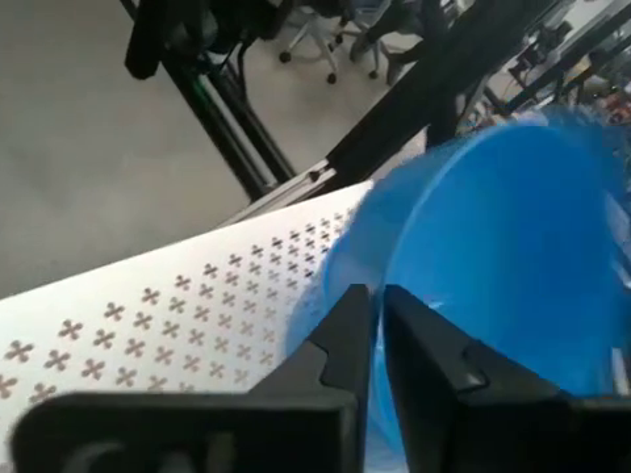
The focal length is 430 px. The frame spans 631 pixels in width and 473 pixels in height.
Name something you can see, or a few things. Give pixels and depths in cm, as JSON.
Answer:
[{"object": "white board", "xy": [105, 327], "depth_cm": 16.2}]

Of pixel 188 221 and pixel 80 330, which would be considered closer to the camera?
pixel 80 330

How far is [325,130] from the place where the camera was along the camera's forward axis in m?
2.398

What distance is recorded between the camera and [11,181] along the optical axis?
3.809 feet

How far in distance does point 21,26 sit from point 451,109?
1.677 metres

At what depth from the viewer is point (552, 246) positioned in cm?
16.9

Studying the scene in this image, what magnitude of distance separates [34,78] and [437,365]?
1690 millimetres

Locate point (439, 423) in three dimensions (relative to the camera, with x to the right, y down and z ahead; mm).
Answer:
(19, 29, 64)

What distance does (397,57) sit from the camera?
2.989 metres

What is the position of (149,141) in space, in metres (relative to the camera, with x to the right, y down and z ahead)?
(-0.595, -0.342, 1.547)

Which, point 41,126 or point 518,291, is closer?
point 518,291

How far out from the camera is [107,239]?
1.246 m

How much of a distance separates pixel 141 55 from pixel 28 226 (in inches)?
36.74

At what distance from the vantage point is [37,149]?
126.1cm

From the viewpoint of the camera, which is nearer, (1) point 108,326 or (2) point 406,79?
(1) point 108,326

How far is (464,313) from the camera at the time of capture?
0.177 m

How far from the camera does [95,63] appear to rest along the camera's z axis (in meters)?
1.581

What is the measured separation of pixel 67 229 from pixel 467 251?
1258 mm
